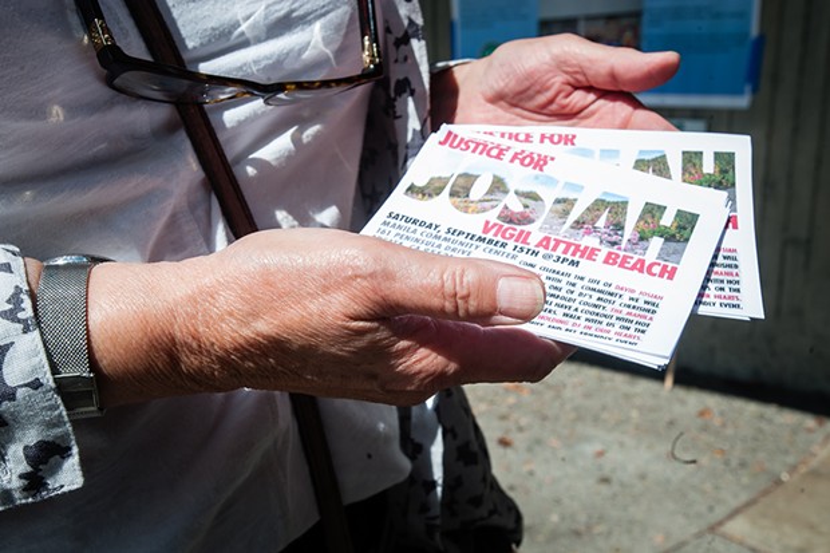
Estimate how far the wristwatch at <68, 331> lies from the spot at <169, 50> in the physical scene. A rough figure will do.
Answer:
Straight line: 12 cm.
How far would I have to move to get from the spot at <455, 236> to the spot at <106, 154> in a straight line? A rough figure will do.
Answer:
Just about 16 cm.
Depth to the wristwatch, please. A rough figure will do.
Answer:
Looks like 43 cm.
Let me know the depth of the spot at <106, 154>. A rough figure will do.
Answer:
Close to 47 cm.
How far from the camera would you say the spot at <169, 50> is? A rough figure will do.
Answer:
Maybe 48 cm.
Guess how far the spot at <455, 236> is from the lens. A rough figure will do.
Answer:
The camera is 54 cm from the spot at <455, 236>.
Find the distance between the spot at <217, 134> and the camera. A rough figure will do.
Answer:
The depth is 50 cm.
